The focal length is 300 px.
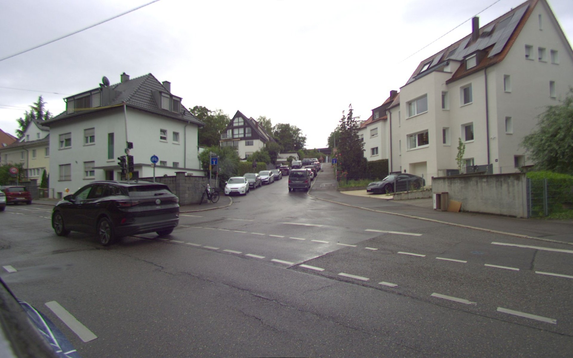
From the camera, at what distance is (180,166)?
95.6 feet

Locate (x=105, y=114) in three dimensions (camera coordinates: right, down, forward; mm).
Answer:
(-15232, -5365, 25713)

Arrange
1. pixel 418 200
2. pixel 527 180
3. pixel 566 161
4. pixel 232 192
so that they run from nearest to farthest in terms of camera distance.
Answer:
pixel 527 180
pixel 566 161
pixel 418 200
pixel 232 192

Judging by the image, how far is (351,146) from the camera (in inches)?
1252

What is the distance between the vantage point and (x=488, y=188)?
11415 millimetres

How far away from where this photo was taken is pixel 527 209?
33.1 ft

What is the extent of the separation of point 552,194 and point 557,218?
1112 mm

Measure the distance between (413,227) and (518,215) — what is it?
4.61 metres

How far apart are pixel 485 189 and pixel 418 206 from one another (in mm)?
3764

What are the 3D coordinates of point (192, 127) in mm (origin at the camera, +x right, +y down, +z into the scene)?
(-9244, -5010, 30674)

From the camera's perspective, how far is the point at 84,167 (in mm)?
27202

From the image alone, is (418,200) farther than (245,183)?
No

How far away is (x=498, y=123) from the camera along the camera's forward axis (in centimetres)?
2131

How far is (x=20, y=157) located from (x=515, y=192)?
60212 mm

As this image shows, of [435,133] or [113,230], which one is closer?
[113,230]

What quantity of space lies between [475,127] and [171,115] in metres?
25.9

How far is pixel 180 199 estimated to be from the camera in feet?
23.7

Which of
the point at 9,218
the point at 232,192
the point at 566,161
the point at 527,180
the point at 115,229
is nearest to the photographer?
the point at 115,229

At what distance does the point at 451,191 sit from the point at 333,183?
2153cm

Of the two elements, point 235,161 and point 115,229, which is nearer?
point 115,229

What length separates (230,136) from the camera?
71.2 m

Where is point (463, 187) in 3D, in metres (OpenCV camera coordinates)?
(7.62, 0.40, 12.51)

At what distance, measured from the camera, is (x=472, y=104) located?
23.2 metres
